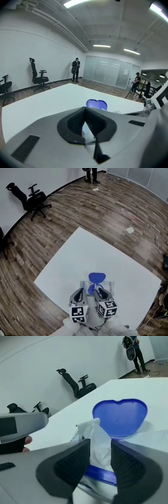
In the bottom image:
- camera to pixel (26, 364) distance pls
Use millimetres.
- Approximately 1799 millimetres.
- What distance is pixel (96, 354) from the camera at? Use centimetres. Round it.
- Approximately 213 centimetres.
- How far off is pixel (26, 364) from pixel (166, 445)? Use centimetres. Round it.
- Approximately 272 centimetres.
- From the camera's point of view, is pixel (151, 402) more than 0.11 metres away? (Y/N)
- Y.
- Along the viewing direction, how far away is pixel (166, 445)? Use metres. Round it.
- Approximately 0.08 metres.
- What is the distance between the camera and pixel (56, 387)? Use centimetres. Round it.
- Approximately 223 centimetres.
